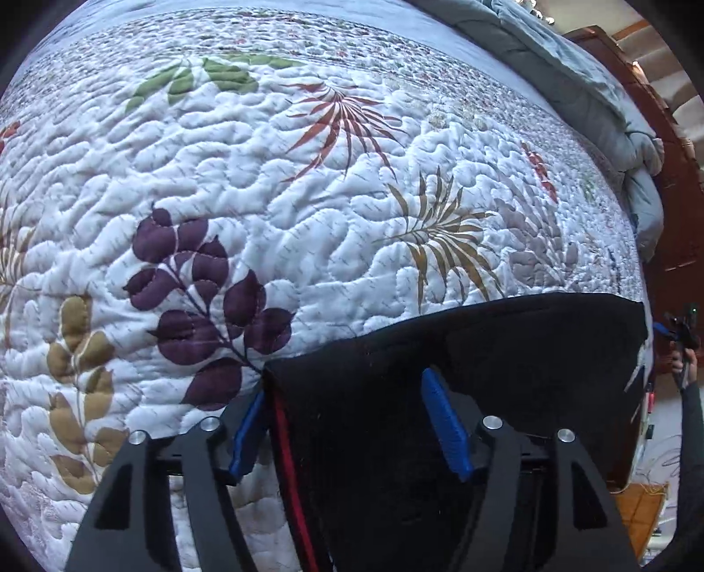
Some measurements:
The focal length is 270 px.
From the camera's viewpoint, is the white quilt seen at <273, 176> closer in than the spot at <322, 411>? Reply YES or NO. NO
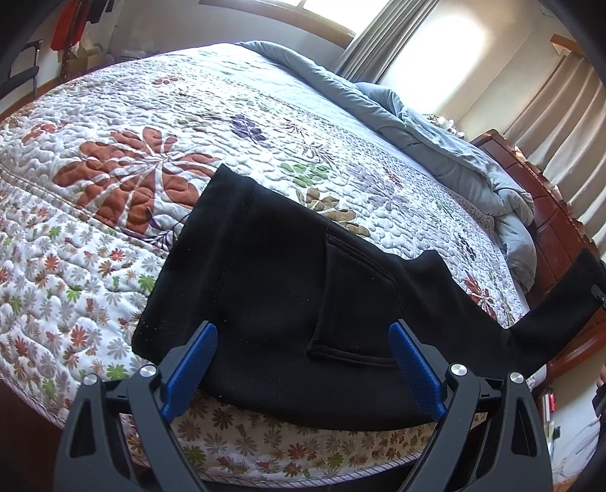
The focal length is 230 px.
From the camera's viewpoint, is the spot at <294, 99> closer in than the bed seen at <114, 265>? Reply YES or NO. NO
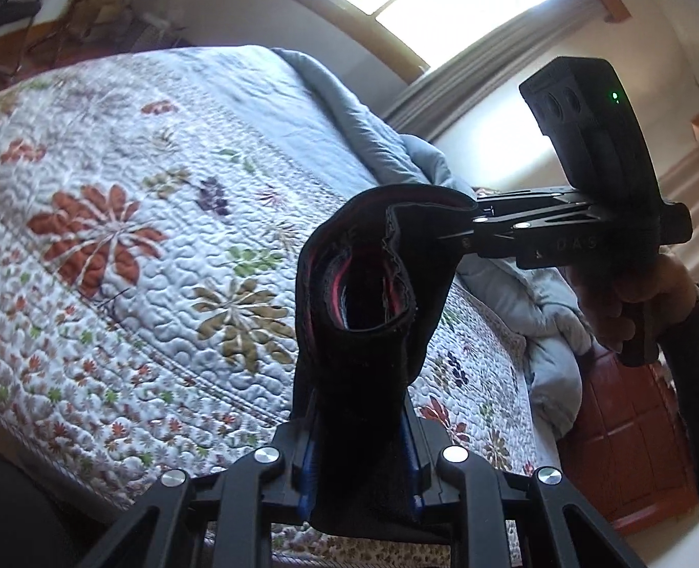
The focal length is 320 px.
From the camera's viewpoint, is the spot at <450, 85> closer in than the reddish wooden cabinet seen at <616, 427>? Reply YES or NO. NO
